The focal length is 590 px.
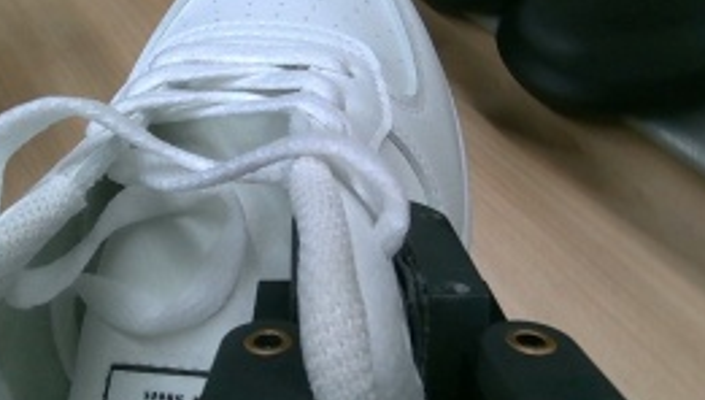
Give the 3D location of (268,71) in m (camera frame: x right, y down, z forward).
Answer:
(-0.019, -0.029, 0.132)

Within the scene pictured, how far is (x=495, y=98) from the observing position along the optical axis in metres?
0.287

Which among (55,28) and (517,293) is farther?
(55,28)

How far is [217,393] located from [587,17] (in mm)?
244

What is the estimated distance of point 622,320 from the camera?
0.722ft

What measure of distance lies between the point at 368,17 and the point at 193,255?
83 mm

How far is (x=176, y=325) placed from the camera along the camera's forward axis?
0.117 metres

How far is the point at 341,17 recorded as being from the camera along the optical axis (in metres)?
0.159

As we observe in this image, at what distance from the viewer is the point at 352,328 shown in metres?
0.071

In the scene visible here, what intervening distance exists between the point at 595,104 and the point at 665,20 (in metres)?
0.048

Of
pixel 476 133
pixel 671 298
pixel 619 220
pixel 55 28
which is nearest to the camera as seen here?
pixel 671 298

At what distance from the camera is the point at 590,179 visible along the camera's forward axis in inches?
10.03

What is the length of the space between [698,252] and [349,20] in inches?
6.51

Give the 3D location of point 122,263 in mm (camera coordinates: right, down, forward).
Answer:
(-48, 13, 121)

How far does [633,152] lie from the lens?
25.9 centimetres

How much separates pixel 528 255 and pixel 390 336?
0.174 metres

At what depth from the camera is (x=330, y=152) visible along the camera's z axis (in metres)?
0.097

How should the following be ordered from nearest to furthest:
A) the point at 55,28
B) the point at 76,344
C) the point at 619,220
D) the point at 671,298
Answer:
the point at 76,344
the point at 671,298
the point at 619,220
the point at 55,28

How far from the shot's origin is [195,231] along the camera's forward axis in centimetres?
12.0

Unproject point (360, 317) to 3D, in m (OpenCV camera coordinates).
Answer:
(0.001, 0.015, 0.074)

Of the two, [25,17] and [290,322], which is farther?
[25,17]

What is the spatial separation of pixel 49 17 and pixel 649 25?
0.355 meters

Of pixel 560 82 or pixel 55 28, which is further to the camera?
pixel 55 28
